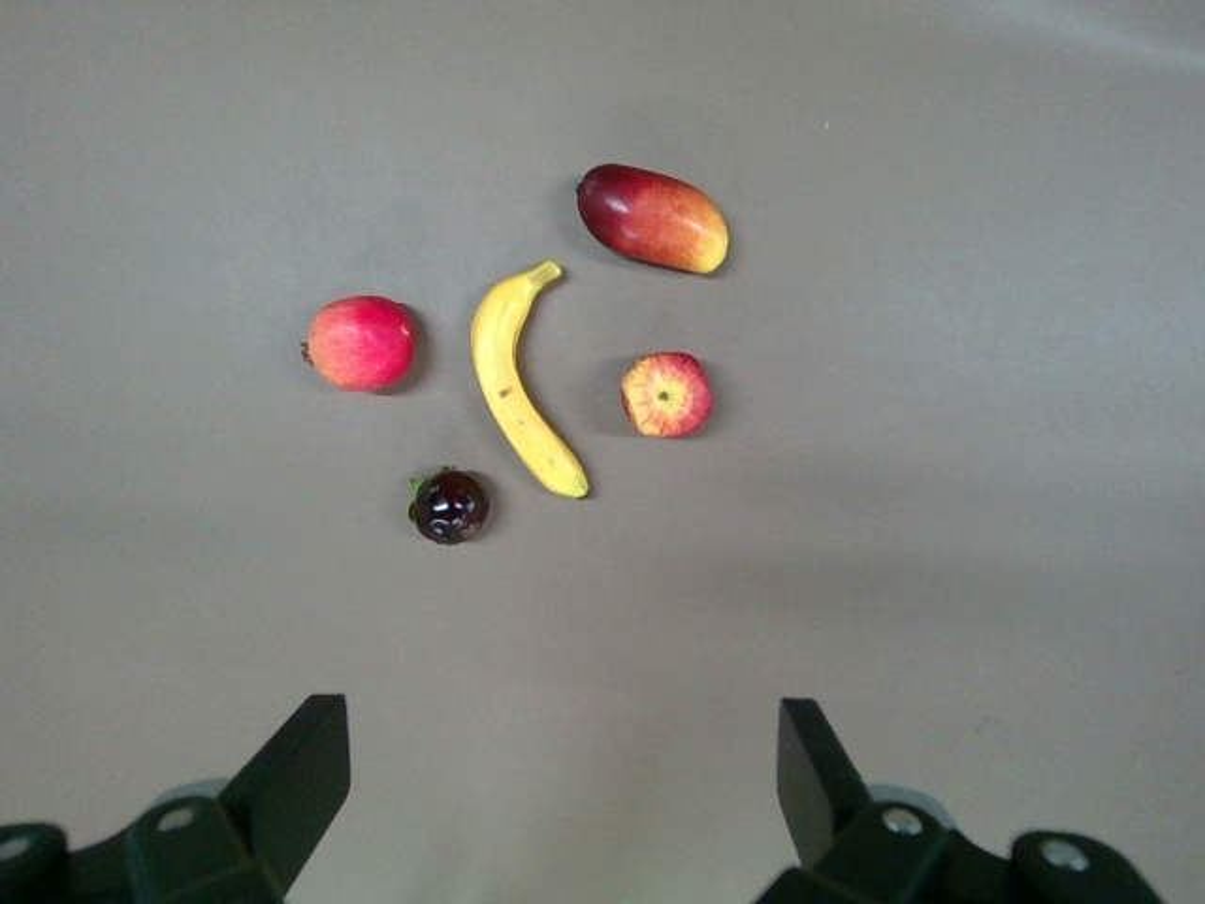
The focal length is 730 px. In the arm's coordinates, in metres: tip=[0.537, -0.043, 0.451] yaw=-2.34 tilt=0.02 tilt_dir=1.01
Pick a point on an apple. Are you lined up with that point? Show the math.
Apple: at (667, 394)
Going straight down, the gripper lands at: (609, 483)
Offset right in the picture: about 0.046 m
Offset up in the picture: about 0.075 m
Picture right, in the arm's axes = (cos(yaw), sin(yaw)) = (cos(-2.34), sin(-2.34)) = (-0.696, -0.718)
Picture up, in the arm's axes = (-sin(yaw), cos(yaw)) = (0.718, -0.696)
Move = offset right * picture right + offset up * picture up = 0.046 * (-0.696, -0.718) + 0.075 * (0.718, -0.696) = (0.022, -0.085) m
Target = tip + move = (0.537, -0.043) + (0.022, -0.085) = (0.559, -0.128) m
Distance to move = sqrt(0.022^2 + (-0.085)^2) = 0.088 m
Lined up (within 0.02 m)? 0.088 >= 0.02, so no
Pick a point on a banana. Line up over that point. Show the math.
Banana: at (518, 383)
Going straight down, the gripper lands at: (609, 483)
Offset right in the picture: about -0.070 m
Offset up in the picture: about 0.085 m
Picture right, in the arm's axes = (cos(yaw), sin(yaw)) = (cos(-2.34), sin(-2.34)) = (-0.696, -0.718)
Picture up, in the arm's axes = (-sin(yaw), cos(yaw)) = (0.718, -0.696)
Move = offset right * picture right + offset up * picture up = -0.070 * (-0.696, -0.718) + 0.085 * (0.718, -0.696) = (0.110, -0.009) m
Target = tip + move = (0.537, -0.043) + (0.110, -0.009) = (0.647, -0.052) m
Distance to move = sqrt(0.110^2 + (-0.009)^2) = 0.110 m
Lined up before moving (within 0.02 m)? 0.110 >= 0.02, so no
